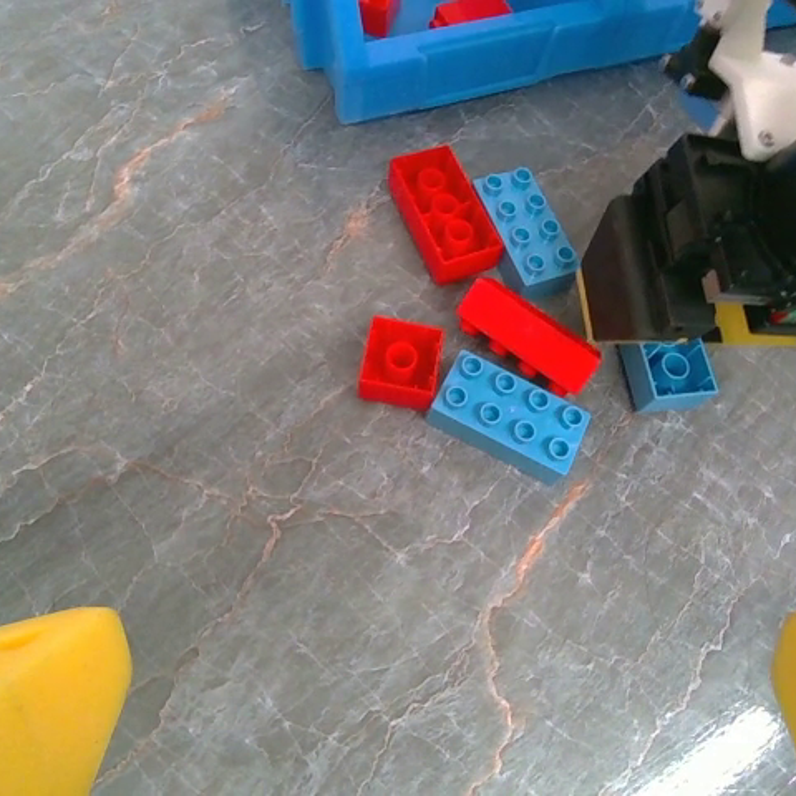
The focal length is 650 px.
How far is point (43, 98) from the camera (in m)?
0.325
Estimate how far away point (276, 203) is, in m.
0.322
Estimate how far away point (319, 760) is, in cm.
23.6
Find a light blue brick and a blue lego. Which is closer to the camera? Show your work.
Light blue brick: pixel (539, 264), depth ≈ 30.7 cm
Blue lego: pixel (485, 405), depth ≈ 27.3 cm
Depths: 27.3 < 30.7
Closer: blue lego
